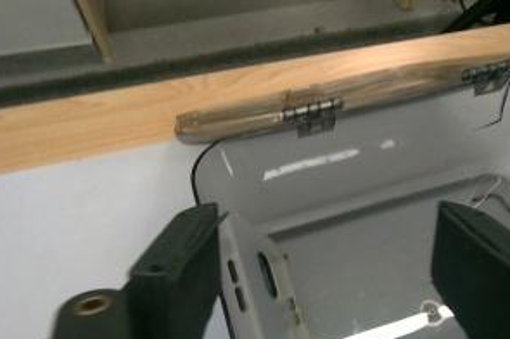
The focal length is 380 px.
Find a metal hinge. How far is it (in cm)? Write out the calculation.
Position in the image: (312, 116)
Opposite edges: (311, 102), (317, 133)
Size in pixels = sqrt((317 - 311)^2 + (133 - 102)^2) = 32 px
Real size: about 1.5 cm
Depth = focal length * real size / size in pixels = 380 * 1.5 / 32 = 17.8 cm
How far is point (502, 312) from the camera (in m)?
0.075
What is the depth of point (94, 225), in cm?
25.1
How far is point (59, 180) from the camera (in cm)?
26.9
